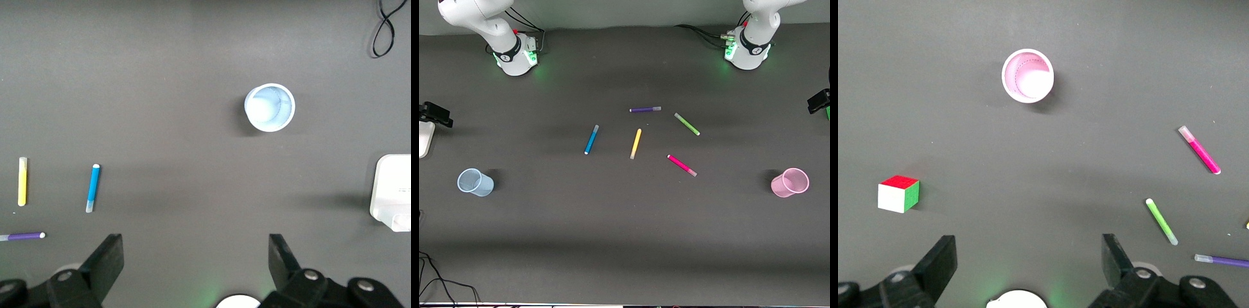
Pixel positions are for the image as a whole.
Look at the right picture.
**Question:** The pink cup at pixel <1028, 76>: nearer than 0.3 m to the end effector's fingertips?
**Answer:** No

